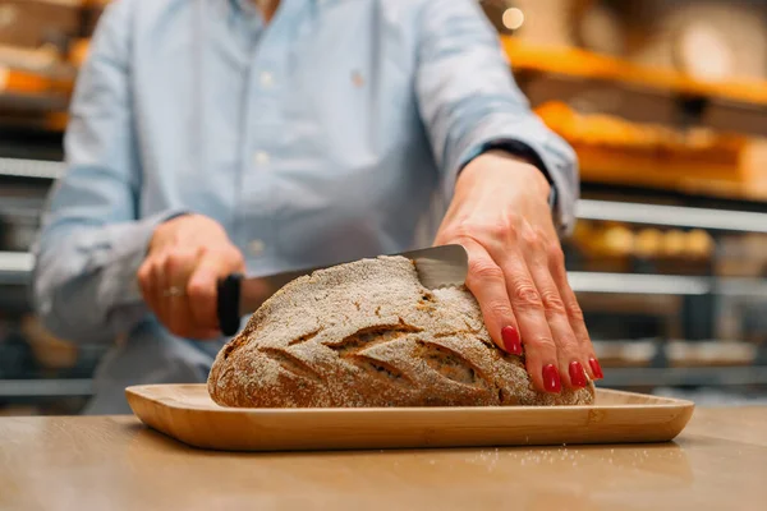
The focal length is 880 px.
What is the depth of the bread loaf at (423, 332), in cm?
75.7
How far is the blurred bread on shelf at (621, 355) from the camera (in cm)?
369.7
